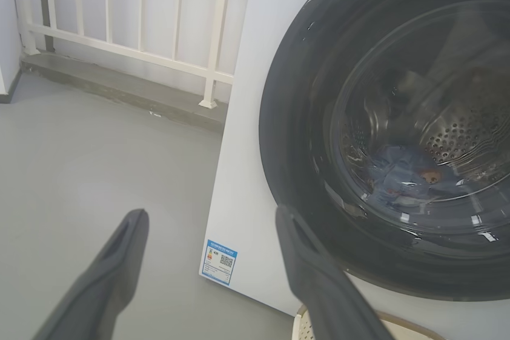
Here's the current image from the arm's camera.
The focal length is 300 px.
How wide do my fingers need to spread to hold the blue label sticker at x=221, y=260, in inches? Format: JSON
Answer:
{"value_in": 2.5}
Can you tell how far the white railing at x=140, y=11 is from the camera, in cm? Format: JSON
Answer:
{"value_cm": 125.6}
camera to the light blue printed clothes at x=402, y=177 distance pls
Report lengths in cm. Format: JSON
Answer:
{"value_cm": 47.4}
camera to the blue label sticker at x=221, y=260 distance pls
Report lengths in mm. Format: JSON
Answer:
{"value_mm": 614}
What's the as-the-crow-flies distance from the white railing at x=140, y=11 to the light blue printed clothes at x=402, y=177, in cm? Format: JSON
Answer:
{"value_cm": 124.6}
